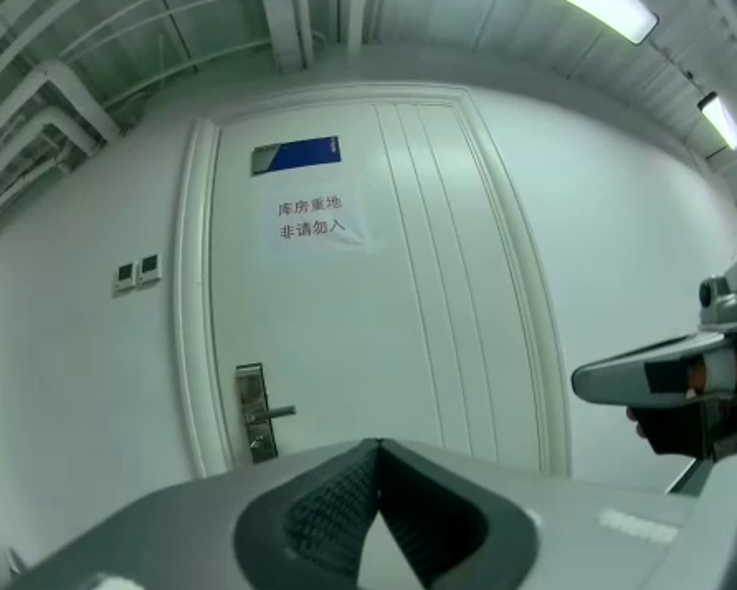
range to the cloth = No cloth in view.
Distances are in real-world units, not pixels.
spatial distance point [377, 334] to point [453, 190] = 496 mm.
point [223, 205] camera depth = 687 mm.
